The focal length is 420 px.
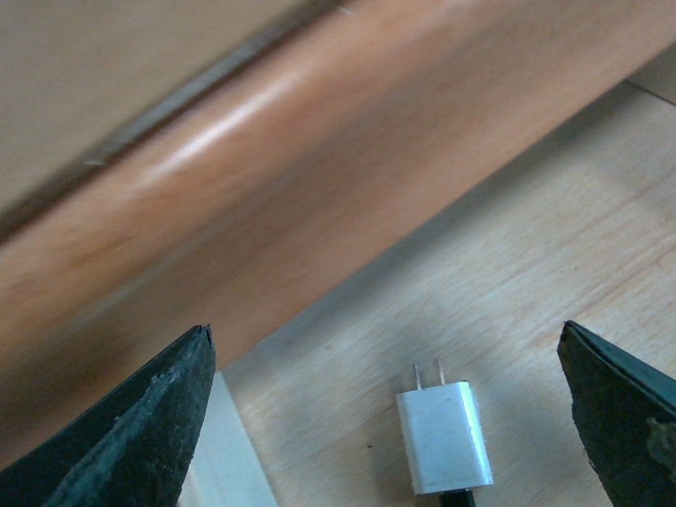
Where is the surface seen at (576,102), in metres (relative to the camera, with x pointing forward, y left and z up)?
(0.148, -0.084, 0.055)

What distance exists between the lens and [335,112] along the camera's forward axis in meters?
0.075

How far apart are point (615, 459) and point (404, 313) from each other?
0.181m

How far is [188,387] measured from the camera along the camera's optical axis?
8.9 centimetres

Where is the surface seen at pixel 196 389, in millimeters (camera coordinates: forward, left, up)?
(93, 31, -29)

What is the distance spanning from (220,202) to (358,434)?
0.197 m

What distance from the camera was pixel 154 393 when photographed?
0.244 ft

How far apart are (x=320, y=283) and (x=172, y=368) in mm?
69

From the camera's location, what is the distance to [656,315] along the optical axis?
218 millimetres

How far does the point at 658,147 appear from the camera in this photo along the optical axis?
0.853 feet

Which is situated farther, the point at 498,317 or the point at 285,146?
the point at 498,317

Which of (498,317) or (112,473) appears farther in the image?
(498,317)

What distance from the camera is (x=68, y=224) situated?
71 mm

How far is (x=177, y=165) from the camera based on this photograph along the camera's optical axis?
7.1 cm

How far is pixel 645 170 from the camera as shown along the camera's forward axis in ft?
0.839

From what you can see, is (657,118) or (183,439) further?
(657,118)

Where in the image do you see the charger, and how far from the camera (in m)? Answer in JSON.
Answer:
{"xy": [444, 438], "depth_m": 0.205}

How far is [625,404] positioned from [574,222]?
20.6cm
